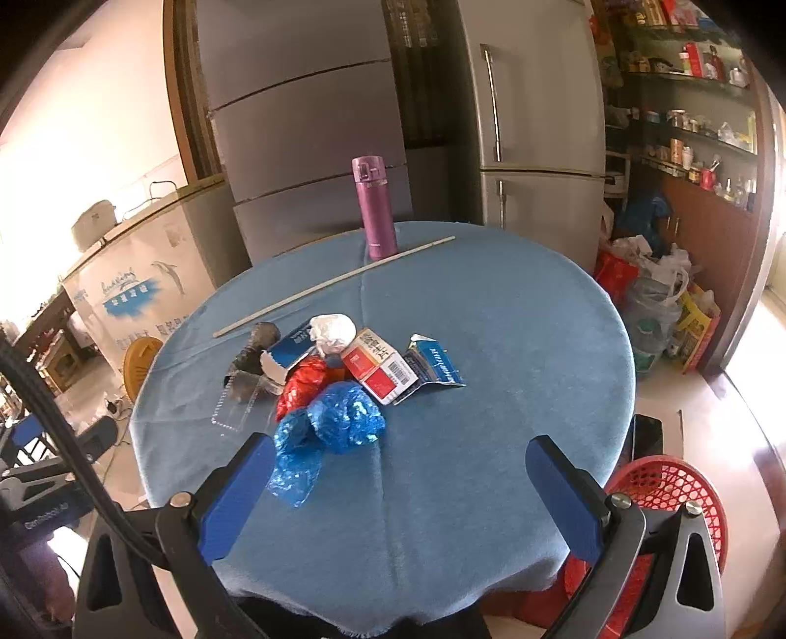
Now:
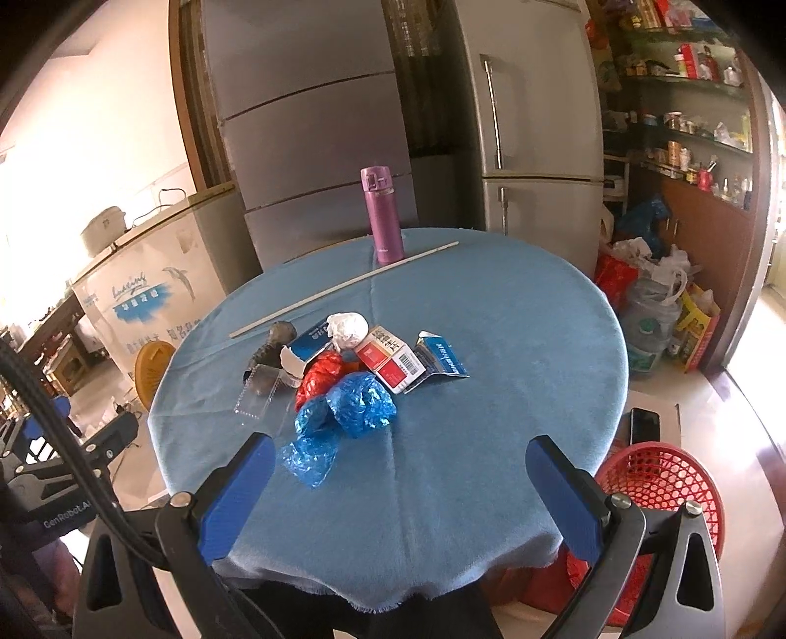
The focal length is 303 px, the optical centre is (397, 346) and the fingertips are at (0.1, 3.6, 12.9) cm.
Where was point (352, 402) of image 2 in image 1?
[334, 417]
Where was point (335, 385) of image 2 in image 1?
[317, 397]
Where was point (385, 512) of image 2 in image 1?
[371, 535]
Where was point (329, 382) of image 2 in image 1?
[311, 392]
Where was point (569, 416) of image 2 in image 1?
[570, 430]
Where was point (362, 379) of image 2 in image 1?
[346, 391]
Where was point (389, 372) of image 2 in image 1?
[377, 382]
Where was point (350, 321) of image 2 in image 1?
[334, 324]
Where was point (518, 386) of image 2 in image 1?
[515, 395]
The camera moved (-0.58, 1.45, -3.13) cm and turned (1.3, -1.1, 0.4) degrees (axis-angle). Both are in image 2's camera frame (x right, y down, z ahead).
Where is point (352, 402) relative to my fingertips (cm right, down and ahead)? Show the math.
Match in image 1: (334, 417)
Lens distortion: too large to triangulate
Depth by eye ≈ 28.7 cm
Right of the camera ≈ -4.4 cm
Down from the camera ≈ 5.4 cm
Offset = (right, down, depth) − fingertips = (-4.4, 5.4, 28.7) − (0.1, 3.6, 12.9) = (-4.5, 1.8, 15.8) cm
Between the fingers? no
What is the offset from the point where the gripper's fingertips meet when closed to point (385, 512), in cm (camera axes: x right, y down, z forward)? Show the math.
Match in image 1: (371, 535)
Lens distortion: too large to triangulate
Depth by eye ≈ 25.1 cm
Right of the camera ≈ -1.1 cm
Down from the camera ≈ 15.4 cm
Offset = (right, down, depth) − fingertips = (-1.1, 15.4, 25.1) − (0.1, 3.6, 12.9) = (-1.2, 11.8, 12.2) cm
Between the fingers? no
